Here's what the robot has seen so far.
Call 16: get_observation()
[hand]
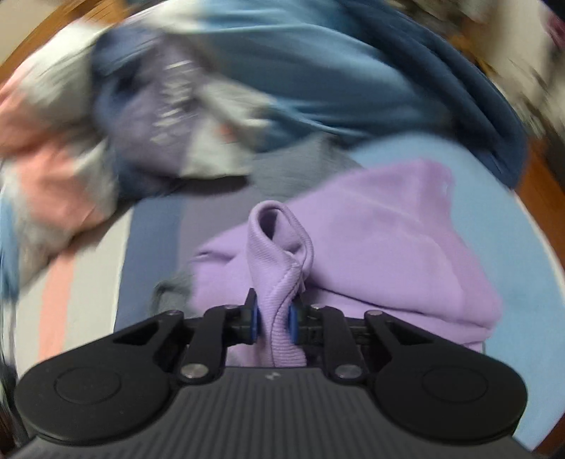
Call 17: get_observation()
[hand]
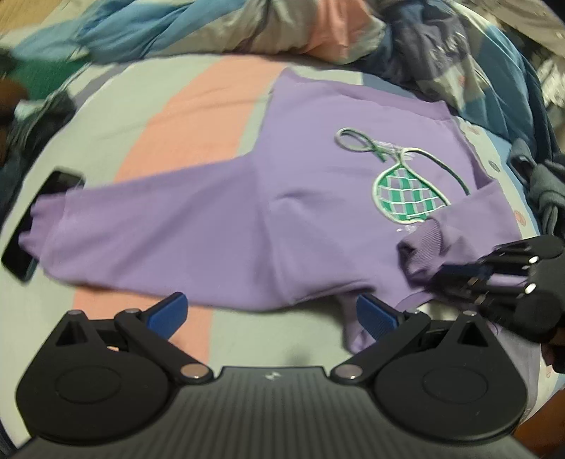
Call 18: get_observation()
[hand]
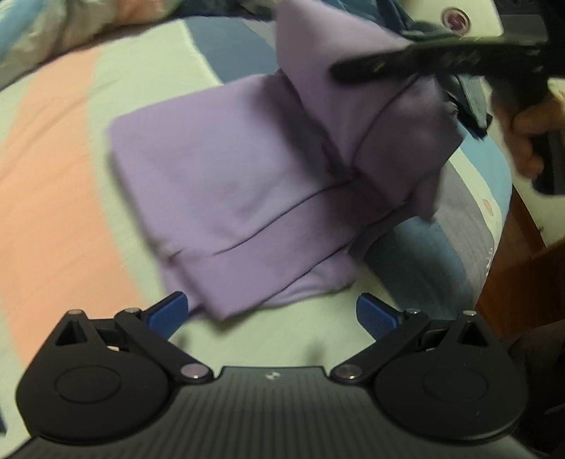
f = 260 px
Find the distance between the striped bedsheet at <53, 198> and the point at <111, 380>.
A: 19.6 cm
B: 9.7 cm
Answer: A: 19.6 cm
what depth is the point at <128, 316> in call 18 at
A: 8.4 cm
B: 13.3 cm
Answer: A: 8.4 cm
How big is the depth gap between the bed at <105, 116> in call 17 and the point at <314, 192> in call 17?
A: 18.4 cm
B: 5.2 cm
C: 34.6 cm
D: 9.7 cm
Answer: B: 5.2 cm
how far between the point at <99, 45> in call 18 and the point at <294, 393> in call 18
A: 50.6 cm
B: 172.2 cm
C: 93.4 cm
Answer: A: 50.6 cm
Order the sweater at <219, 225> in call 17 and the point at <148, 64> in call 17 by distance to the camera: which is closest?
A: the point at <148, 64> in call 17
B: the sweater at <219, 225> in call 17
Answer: B: the sweater at <219, 225> in call 17
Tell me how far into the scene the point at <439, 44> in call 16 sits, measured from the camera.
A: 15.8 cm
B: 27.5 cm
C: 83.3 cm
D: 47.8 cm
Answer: B: 27.5 cm
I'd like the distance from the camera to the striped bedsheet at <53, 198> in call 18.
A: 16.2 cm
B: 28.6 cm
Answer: A: 16.2 cm
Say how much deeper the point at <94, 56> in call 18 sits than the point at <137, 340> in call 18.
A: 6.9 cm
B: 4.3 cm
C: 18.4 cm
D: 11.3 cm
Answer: C: 18.4 cm
